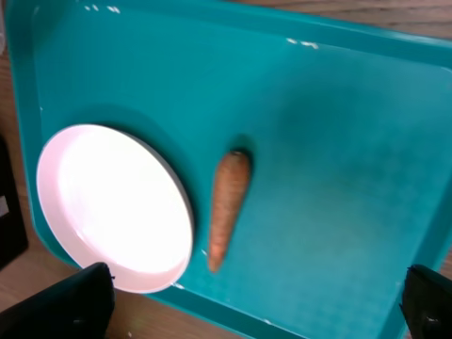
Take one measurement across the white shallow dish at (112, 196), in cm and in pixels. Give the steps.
Actual size: about 18.6 cm
Opposite edges: (49, 140), (182, 273)
Size in pixels = sqrt((182 - 49)^2 + (273 - 140)^2) = 188 px
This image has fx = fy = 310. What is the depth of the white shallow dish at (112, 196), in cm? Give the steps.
Distance from the camera = focal length * actual size / size in pixels = 310 * 18.6 / 188 = 30.7 cm
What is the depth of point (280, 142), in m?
0.252
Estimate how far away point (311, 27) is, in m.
0.213
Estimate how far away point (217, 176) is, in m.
0.252
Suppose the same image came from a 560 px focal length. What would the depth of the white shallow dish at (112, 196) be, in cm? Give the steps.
Distance from the camera = focal length * actual size / size in pixels = 560 * 18.6 / 188 = 55.4 cm
